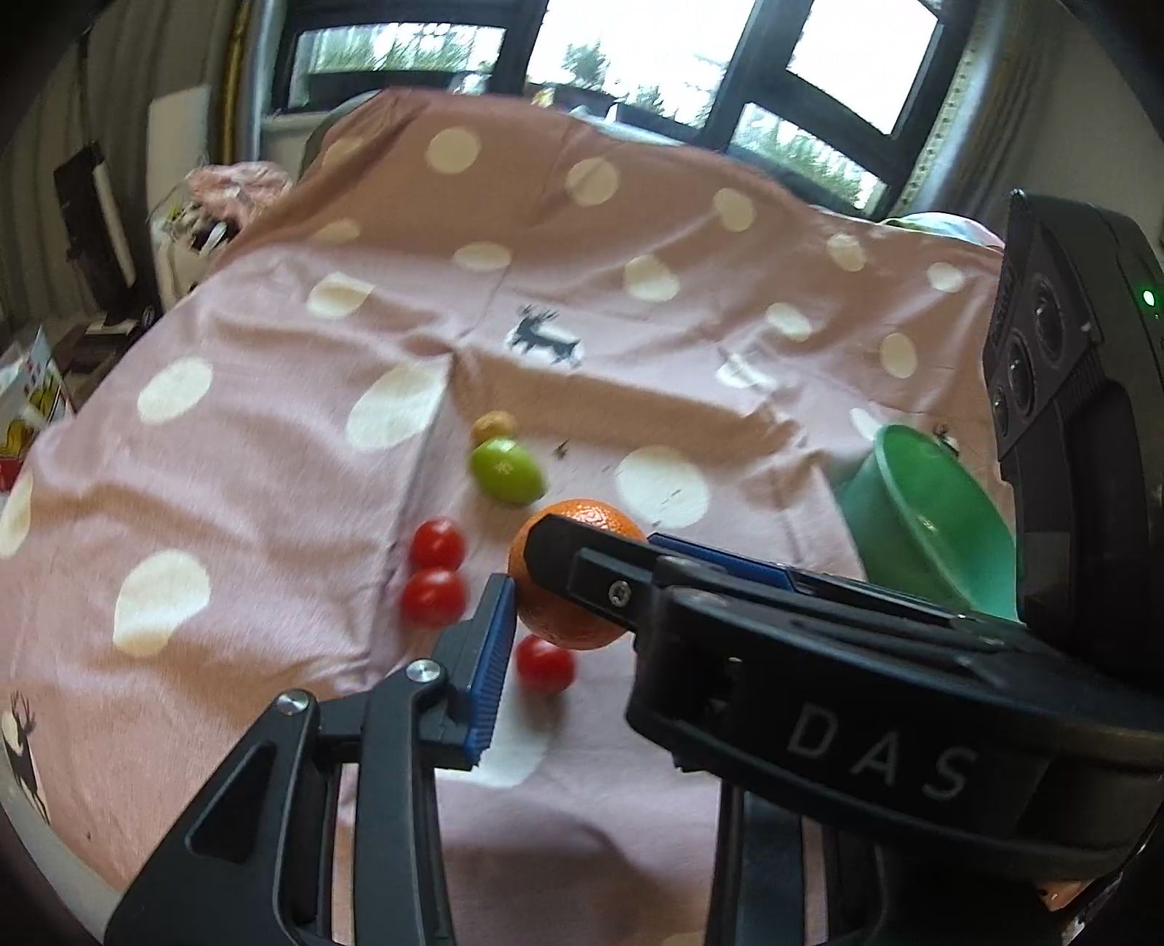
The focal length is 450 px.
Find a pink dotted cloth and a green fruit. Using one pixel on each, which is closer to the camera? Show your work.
Pink dotted cloth: at (204, 543), depth ≈ 17.4 cm
Green fruit: at (507, 471), depth ≈ 24.2 cm
Comparison: 17.4 < 24.2
Answer: pink dotted cloth
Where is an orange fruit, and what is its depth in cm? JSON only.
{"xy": [555, 618], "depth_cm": 11.7}
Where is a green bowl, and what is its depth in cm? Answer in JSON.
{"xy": [915, 494], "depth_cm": 32.7}
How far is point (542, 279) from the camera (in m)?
0.458
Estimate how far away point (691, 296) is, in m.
0.489
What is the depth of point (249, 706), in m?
0.128
